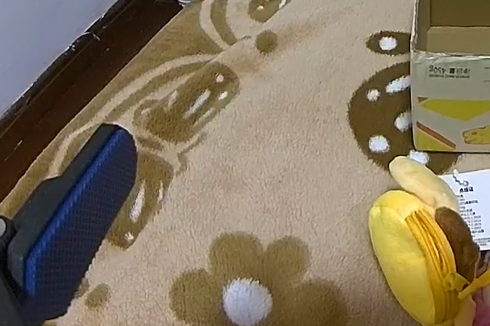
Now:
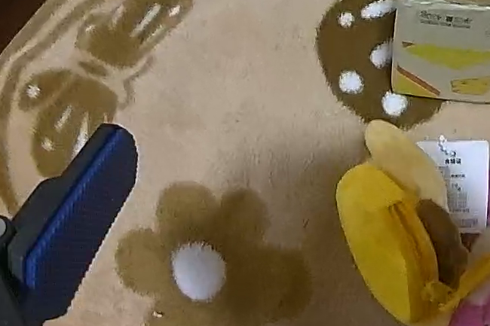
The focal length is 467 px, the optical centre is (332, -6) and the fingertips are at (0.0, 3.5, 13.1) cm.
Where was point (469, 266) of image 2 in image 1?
[484, 268]
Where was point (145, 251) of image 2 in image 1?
[197, 288]
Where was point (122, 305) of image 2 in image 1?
out of view
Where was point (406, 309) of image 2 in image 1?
[430, 310]
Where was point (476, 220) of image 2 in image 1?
out of view
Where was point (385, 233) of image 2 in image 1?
[407, 241]
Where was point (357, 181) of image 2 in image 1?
[382, 202]
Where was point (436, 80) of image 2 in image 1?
[450, 133]
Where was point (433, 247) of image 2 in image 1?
[450, 246]
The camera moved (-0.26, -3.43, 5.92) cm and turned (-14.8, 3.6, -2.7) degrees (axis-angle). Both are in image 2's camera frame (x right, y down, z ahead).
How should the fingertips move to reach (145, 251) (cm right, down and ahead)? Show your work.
Same point in image 1: (197, 288)
Lens distortion: too large to triangulate
Estimated depth ≈ 23.7 cm
Right of the camera ≈ -11.5 cm
Down from the camera ≈ 15.8 cm
Offset = (right, down, depth) - fingertips = (-11.5, 15.8, 23.7) - (0.0, 3.5, 13.1) = (-11.5, 12.3, 10.6) cm
Between the fingers? no
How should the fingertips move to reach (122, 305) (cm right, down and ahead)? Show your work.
Same point in image 1: out of view, so can't triangulate
Estimated depth ≈ 21.3 cm
Right of the camera ≈ -12.7 cm
Down from the camera ≈ 18.8 cm
Offset = (right, down, depth) - fingertips = (-12.7, 18.8, 21.3) - (0.0, 3.5, 13.1) = (-12.7, 15.3, 8.2) cm
Between the fingers? no
